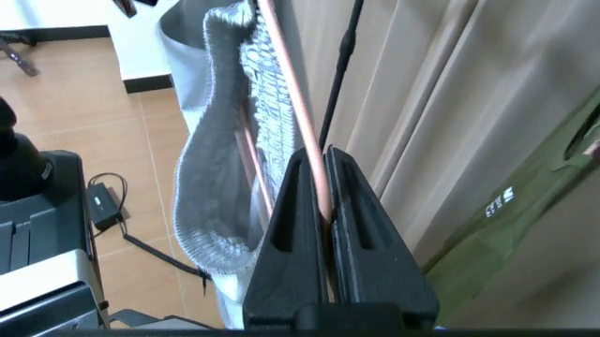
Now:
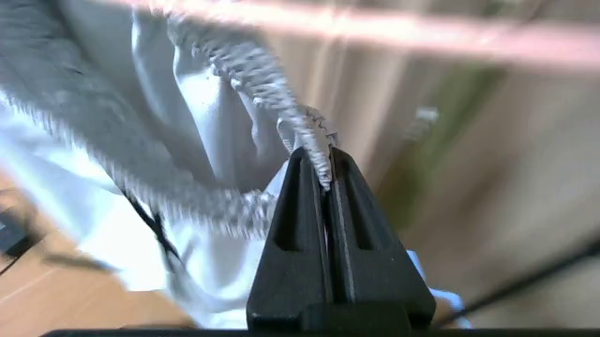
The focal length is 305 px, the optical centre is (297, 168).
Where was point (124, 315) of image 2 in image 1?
[170, 307]
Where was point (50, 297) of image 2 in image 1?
[118, 271]
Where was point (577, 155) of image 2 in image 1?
out of view
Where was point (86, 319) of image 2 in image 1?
[139, 300]
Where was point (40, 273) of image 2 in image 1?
[116, 249]
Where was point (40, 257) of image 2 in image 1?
[121, 235]
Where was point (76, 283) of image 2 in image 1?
[140, 265]
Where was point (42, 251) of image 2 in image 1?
[123, 230]
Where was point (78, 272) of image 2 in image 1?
[144, 257]
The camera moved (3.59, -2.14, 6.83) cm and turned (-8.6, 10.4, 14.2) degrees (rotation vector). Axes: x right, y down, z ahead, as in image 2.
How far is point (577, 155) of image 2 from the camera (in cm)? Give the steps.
In image 1: out of view, so can't triangulate
Estimated depth ~ 53.4 cm
